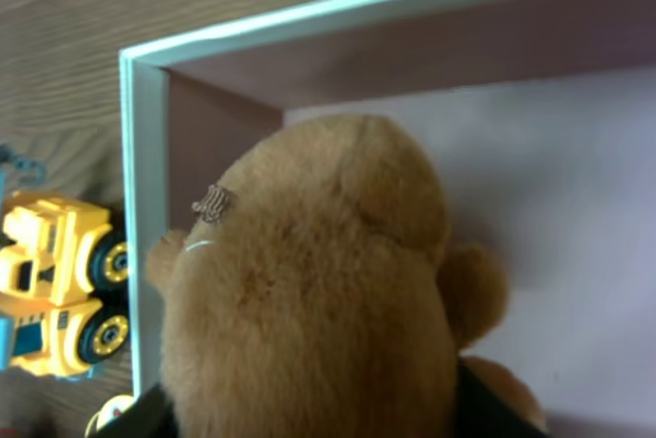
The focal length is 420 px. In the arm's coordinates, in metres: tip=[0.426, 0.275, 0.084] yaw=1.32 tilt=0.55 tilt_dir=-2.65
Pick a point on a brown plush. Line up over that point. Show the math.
Brown plush: pixel (328, 303)
Where the gripper would land: (398, 282)
Offset right in the picture ~ 0.013 m (as if seen from straight overhead; perspective puts the point's pixel left of the landing spot)
Offset up in the picture ~ 0.021 m (as if seen from straight overhead; perspective puts the point's pixel below the landing spot)
Picture right, in the arm's axes = (cos(yaw), sin(yaw)) = (cos(1.32), sin(1.32)) = (0.248, 0.969)
Picture up, in the arm's axes = (-sin(yaw), cos(yaw)) = (-0.969, 0.248)
Move = offset right * picture right + offset up * picture up = 0.013 * (0.248, 0.969) + 0.021 * (-0.969, 0.248) = (-0.017, 0.018) m
Target = tip + move = (0.426, 0.275) + (-0.017, 0.018) = (0.409, 0.293) m
Distance to move = sqrt((-0.017)**2 + 0.018**2) = 0.025 m
Already lined up (within 0.02 m)? 0.025 >= 0.02, so no
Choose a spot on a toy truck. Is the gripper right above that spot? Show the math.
Toy truck: pixel (42, 321)
Where the gripper would land: (398, 282)
Offset right in the picture ~ -0.164 m
Offset up in the picture ~ -0.024 m
Picture right, in the arm's axes = (cos(yaw), sin(yaw)) = (cos(1.32), sin(1.32)) = (0.248, 0.969)
Picture up, in the arm's axes = (-sin(yaw), cos(yaw)) = (-0.969, 0.248)
Move = offset right * picture right + offset up * picture up = -0.164 * (0.248, 0.969) + (-0.024) * (-0.969, 0.248) = (-0.017, -0.165) m
Target = tip + move = (0.426, 0.275) + (-0.017, -0.165) = (0.409, 0.110) m
Distance to move = sqrt((-0.017)**2 + (-0.165)**2) = 0.166 m
Lined up (within 0.02 m)? 0.166 >= 0.02, so no
